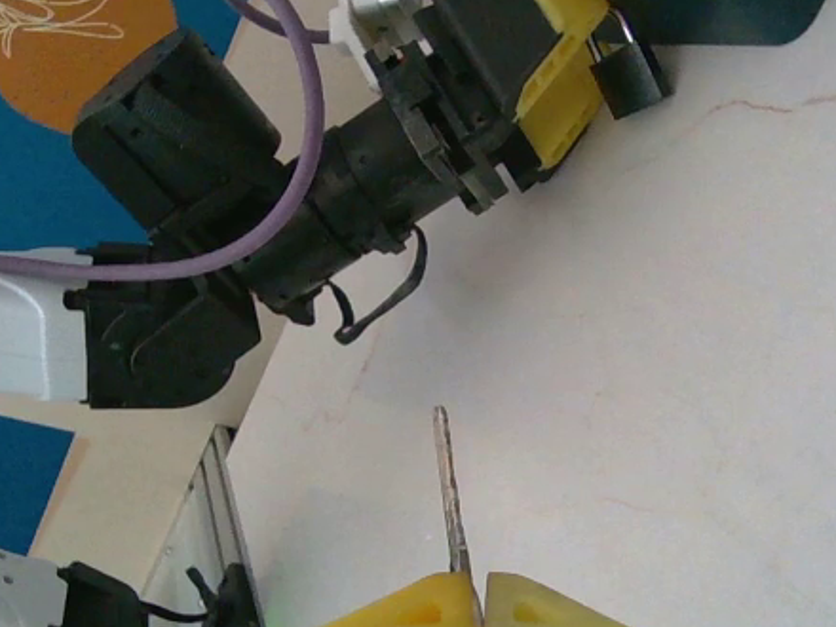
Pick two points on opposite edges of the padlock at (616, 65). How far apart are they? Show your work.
Physical size ≈ 2.7 cm
Opposite edges: (595, 76), (650, 49)
Size in pixels = sqrt((650 - 595)^2 + (76 - 49)^2) = 61 px
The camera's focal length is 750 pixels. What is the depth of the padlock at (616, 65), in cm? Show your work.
Depth = focal length * physical size / size in pixels = 750 * 2.7 / 61 = 33.2 cm
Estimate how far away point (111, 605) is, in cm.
46.1
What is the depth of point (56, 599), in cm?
43.0
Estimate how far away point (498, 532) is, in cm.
34.1
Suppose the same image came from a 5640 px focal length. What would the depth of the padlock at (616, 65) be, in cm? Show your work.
Depth = focal length * physical size / size in pixels = 5640 * 2.7 / 61 = 249.6 cm
